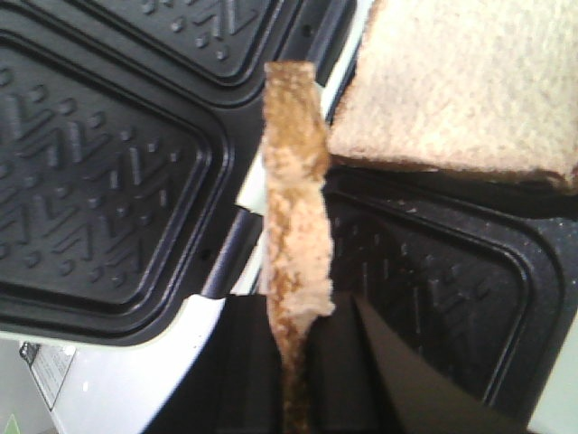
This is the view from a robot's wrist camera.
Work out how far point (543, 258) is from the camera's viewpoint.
14.8 cm

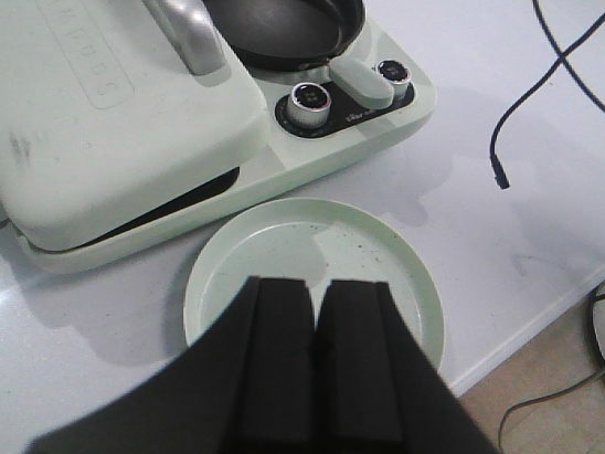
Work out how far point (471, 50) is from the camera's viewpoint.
61.6 cm

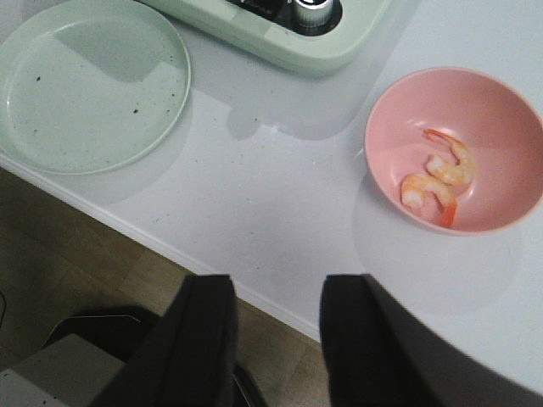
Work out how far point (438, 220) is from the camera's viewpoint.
33.6 cm

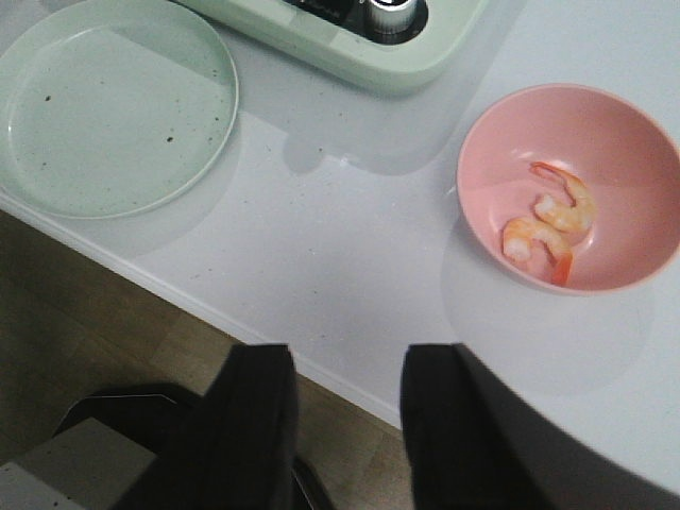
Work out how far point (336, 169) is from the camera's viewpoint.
37.8 cm

